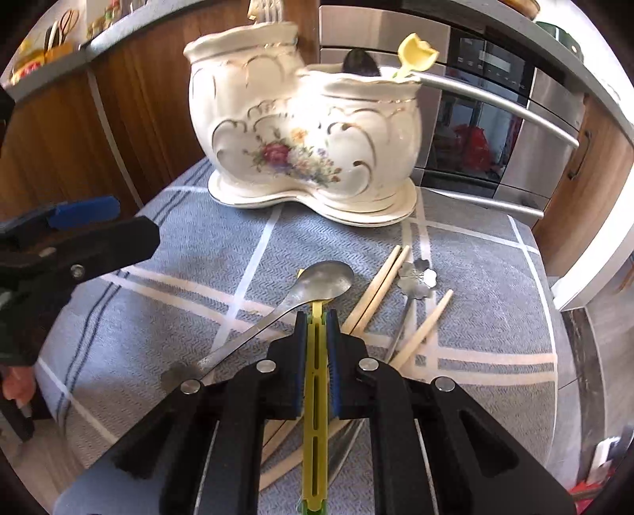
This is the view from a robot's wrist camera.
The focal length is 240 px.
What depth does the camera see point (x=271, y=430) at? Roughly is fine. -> 102 millimeters
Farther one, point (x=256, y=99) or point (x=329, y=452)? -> point (x=256, y=99)
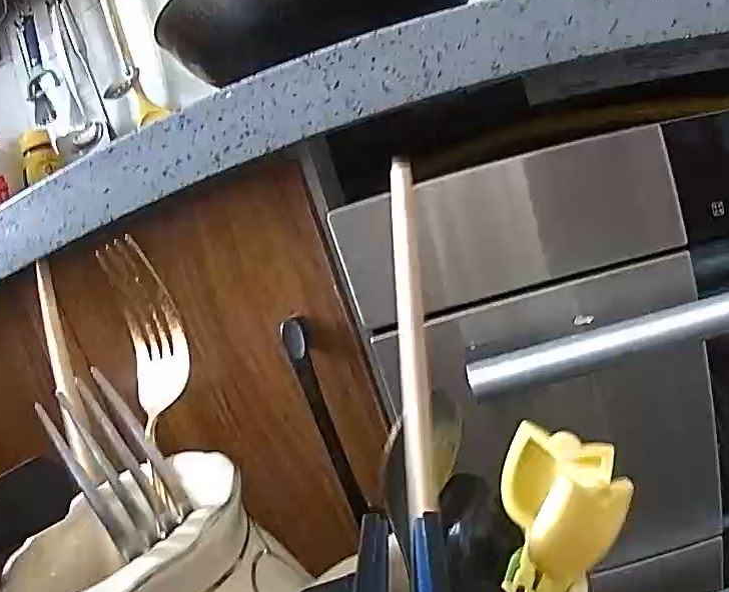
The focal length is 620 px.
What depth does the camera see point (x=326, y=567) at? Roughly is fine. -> 400 millimeters
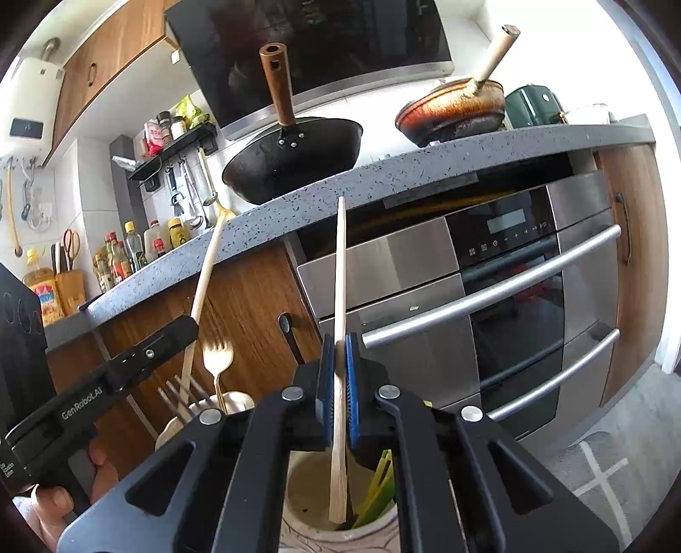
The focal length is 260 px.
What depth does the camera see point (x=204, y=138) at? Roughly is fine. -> 778 millimeters
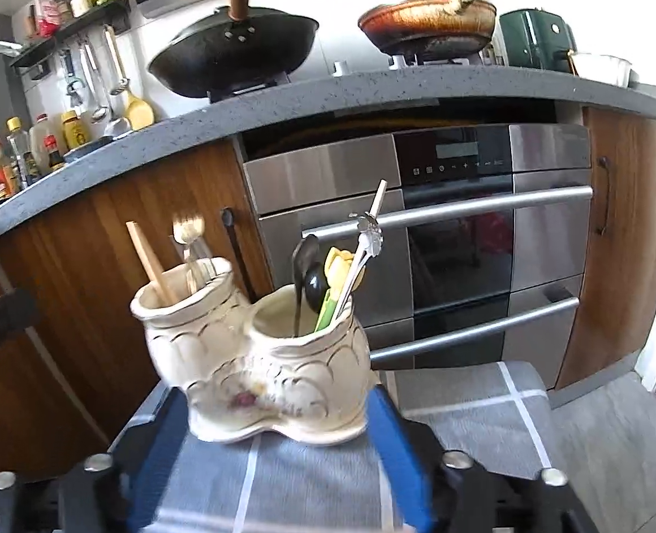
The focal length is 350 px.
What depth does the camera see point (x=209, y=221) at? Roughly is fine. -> 448 millimeters
